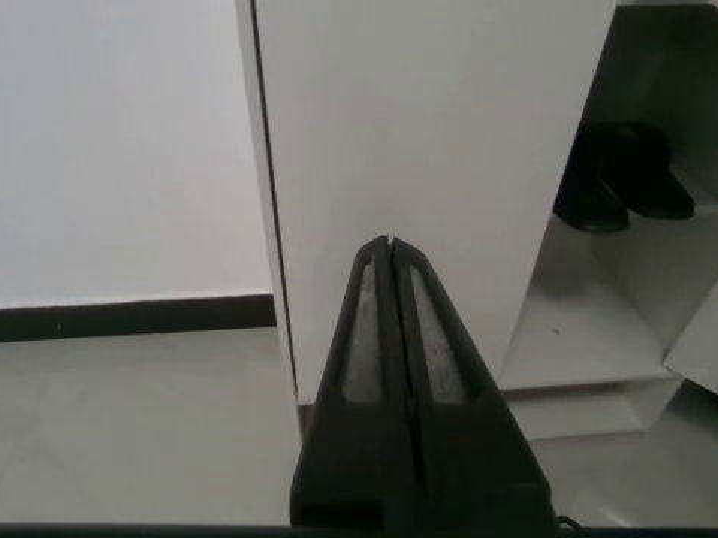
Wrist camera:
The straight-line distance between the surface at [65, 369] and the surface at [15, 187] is 30.7cm.
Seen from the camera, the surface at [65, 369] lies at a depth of 79.9cm.
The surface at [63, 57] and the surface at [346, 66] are 43.2cm apart.
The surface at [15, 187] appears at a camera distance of 67.6cm.
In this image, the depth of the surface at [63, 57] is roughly 57.9cm.
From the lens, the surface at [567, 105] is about 38.8cm away.
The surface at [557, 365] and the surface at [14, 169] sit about 78.0cm from each other.
